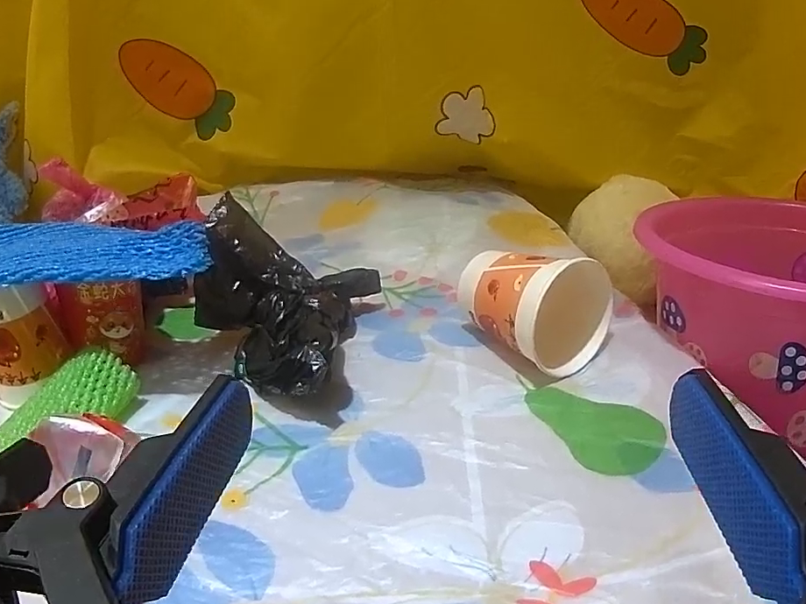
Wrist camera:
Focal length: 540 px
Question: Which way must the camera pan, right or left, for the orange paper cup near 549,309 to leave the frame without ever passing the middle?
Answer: Left

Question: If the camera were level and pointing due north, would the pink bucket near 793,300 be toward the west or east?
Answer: East

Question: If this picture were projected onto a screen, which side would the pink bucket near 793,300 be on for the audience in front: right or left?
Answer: Right

